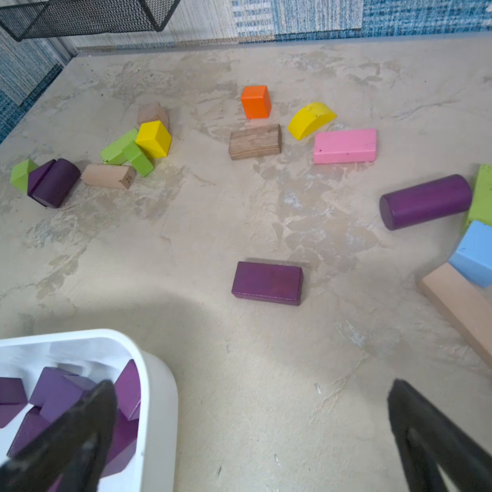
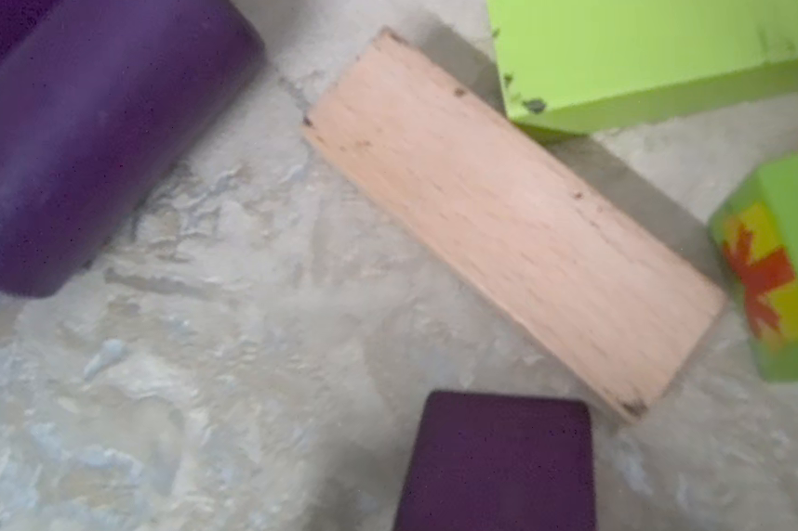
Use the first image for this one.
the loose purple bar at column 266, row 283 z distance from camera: 24.0 cm
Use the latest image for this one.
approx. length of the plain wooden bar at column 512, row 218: 7.4 cm
